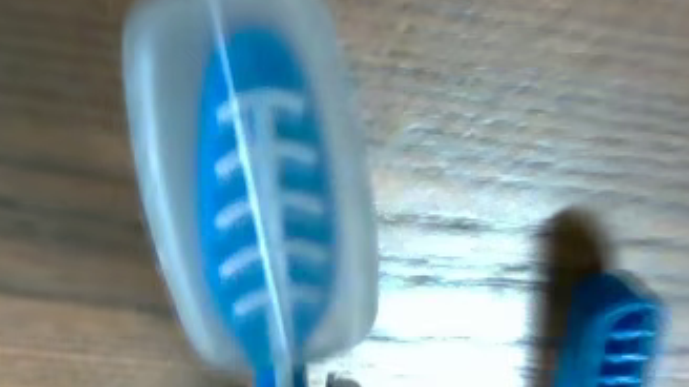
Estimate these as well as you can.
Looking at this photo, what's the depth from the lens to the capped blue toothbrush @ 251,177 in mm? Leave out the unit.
80
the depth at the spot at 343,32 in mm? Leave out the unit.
86
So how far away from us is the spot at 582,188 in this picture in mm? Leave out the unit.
102
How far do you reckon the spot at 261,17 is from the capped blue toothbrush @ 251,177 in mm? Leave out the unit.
20
